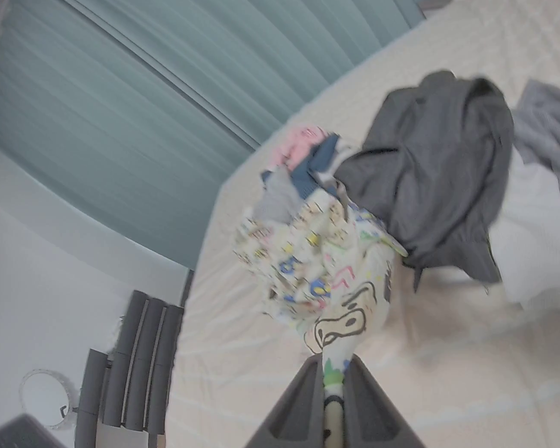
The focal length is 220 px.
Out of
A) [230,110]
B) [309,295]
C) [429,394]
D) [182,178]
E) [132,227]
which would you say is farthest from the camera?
[132,227]

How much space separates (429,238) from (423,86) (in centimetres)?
38.3

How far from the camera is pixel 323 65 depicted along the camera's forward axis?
3.694 ft

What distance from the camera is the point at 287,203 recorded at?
44.4 centimetres

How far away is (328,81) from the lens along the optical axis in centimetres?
118.5

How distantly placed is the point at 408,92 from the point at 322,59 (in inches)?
37.63

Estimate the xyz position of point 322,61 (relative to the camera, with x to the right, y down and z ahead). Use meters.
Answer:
(0.204, -0.938, 1.108)

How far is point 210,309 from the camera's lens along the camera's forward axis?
681 millimetres

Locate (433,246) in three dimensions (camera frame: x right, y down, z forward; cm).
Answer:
(14.3, 2.0, 17.5)

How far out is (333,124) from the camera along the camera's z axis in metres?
0.669

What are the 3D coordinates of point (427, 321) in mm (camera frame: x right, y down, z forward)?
(165, 112, 203)

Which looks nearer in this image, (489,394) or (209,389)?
(489,394)

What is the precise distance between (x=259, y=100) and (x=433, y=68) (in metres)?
1.052

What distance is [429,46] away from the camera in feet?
1.644

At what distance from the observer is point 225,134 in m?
1.452

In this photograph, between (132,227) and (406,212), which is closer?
(406,212)

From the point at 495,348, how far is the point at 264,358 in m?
0.378

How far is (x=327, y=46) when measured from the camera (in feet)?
3.438

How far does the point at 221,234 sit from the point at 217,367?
56.1 centimetres

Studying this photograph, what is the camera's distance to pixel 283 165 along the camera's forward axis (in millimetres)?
509

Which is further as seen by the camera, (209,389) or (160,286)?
(160,286)

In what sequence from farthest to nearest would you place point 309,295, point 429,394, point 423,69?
point 423,69 → point 309,295 → point 429,394

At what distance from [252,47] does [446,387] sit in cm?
151.4
